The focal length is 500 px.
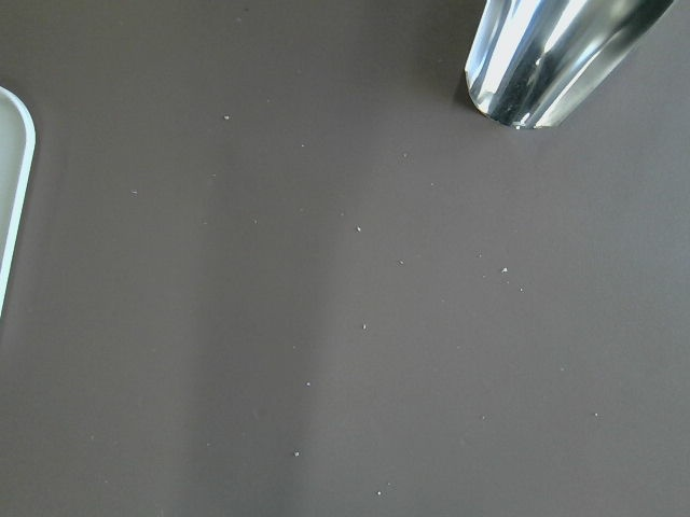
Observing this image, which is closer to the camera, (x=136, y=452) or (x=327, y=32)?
(x=327, y=32)

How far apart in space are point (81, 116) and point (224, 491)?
294 mm

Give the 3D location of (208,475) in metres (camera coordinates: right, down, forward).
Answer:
(-0.104, 0.166, 0.378)

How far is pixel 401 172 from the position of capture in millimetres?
334

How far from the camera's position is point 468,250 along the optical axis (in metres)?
0.336

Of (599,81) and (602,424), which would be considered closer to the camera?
(599,81)

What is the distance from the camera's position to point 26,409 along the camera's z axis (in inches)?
15.17

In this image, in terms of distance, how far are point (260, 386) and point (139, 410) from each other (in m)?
0.096

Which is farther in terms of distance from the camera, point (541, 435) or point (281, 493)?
point (281, 493)

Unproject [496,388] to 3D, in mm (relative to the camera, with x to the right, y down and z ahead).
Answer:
(105, 92, 347)

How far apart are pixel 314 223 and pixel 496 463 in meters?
0.214

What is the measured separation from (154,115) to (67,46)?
0.253 feet

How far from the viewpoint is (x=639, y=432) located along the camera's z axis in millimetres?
342

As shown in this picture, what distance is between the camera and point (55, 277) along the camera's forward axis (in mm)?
367

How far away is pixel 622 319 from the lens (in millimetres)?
333

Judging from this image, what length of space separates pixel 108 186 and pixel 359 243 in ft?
0.601

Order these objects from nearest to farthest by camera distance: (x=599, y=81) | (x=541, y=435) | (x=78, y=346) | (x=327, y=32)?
(x=599, y=81) < (x=327, y=32) < (x=541, y=435) < (x=78, y=346)

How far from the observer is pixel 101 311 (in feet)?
1.206

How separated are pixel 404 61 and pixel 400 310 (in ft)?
0.544

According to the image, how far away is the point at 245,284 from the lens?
1.163 ft

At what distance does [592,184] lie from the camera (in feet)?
1.060

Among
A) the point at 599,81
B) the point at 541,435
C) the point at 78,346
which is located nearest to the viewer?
the point at 599,81

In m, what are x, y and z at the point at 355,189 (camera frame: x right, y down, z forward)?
(0.006, -0.046, 0.338)
